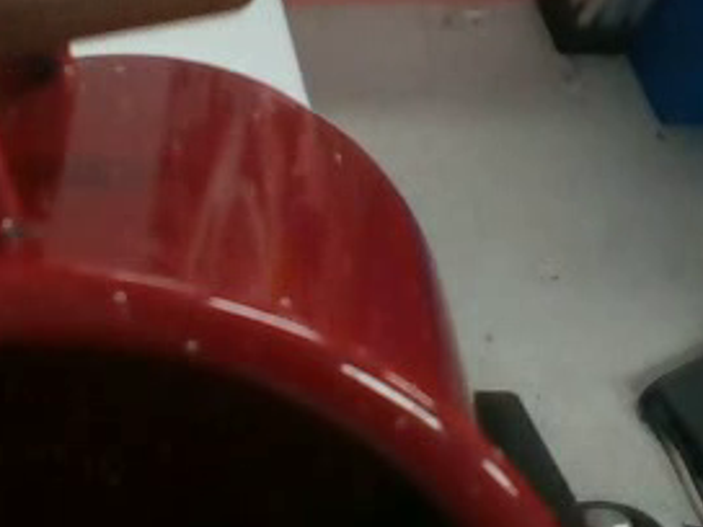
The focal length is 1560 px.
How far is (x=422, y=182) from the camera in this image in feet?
4.413

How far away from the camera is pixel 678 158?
146.5 centimetres

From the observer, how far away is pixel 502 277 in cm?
131.7

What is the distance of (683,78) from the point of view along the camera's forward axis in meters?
1.455

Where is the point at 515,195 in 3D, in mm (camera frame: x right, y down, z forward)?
(141, -60, 1372)

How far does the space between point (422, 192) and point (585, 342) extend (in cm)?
18.2

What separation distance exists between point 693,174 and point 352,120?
32.6 cm

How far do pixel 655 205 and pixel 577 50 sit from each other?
0.172 meters

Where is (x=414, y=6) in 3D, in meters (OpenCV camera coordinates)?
(0.059, -0.239, 1.454)

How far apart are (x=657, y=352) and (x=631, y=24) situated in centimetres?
33.0

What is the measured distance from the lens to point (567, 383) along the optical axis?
1282mm

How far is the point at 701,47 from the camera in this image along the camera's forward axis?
1431mm

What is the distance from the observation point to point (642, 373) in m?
1.313

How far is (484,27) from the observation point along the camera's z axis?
4.832 ft

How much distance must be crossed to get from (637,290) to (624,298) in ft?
0.058

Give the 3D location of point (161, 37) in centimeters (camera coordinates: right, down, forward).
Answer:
(-6.8, -8.2, 55.7)

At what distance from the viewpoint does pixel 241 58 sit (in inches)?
22.31
